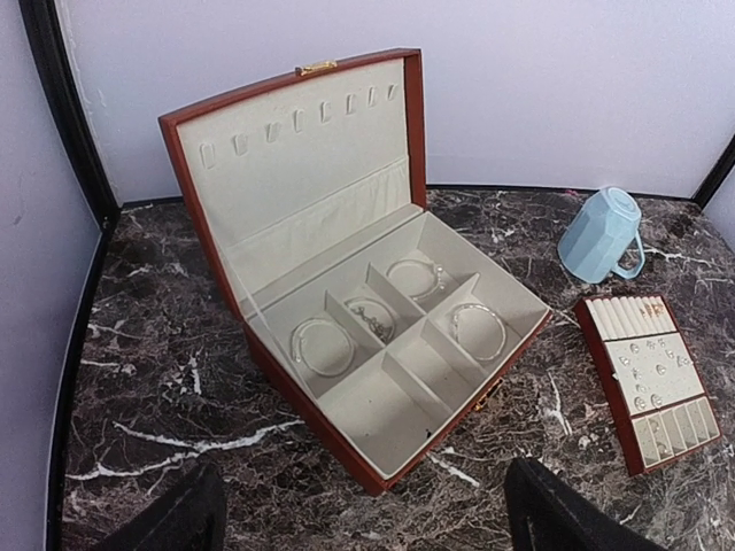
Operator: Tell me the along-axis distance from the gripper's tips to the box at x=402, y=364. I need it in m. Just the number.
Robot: 0.206
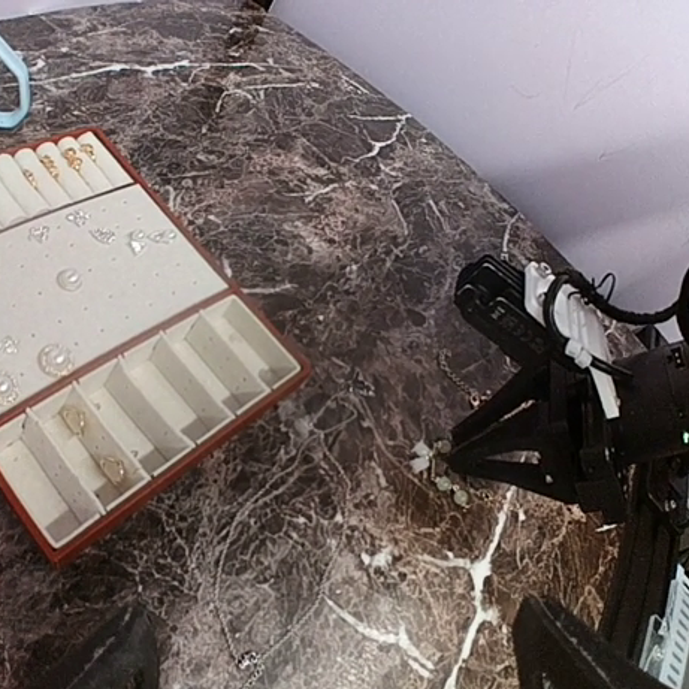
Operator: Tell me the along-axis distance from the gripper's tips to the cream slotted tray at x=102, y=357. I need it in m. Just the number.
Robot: 0.131
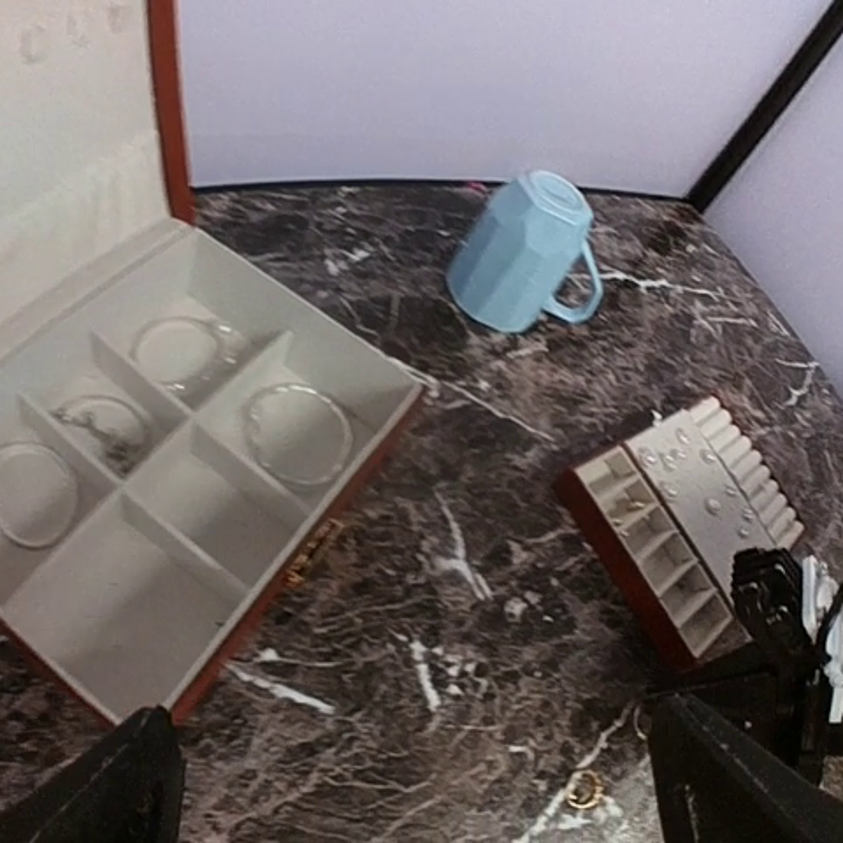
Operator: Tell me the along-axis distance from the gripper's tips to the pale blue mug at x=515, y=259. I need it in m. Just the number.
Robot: 0.360
